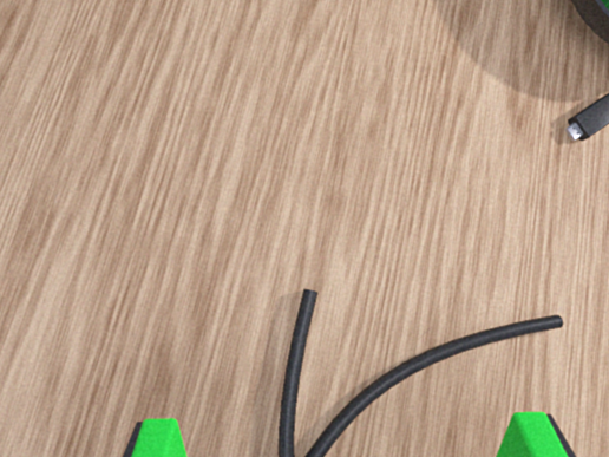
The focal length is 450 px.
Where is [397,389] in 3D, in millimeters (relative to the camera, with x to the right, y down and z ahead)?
(42, 73, 201)

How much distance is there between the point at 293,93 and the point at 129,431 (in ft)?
0.54

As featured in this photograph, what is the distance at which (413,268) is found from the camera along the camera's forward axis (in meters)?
0.21

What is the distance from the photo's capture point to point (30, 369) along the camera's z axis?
0.575ft

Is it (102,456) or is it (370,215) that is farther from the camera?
(370,215)

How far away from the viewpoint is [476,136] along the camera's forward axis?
237mm

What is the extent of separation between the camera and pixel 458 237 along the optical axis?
0.22 meters

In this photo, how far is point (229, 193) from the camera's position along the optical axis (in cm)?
20.5

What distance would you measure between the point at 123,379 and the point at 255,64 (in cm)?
15.3

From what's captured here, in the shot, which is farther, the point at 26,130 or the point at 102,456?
the point at 26,130

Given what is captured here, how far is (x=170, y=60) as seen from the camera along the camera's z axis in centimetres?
21.3

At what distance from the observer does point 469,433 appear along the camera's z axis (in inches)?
7.99

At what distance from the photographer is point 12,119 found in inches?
7.63

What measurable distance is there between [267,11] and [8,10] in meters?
0.11

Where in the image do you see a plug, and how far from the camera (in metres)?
(594, 118), 0.245 metres

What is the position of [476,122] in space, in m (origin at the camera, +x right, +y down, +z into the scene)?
(0.091, -0.056, 0.239)

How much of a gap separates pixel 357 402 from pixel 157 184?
0.419 feet
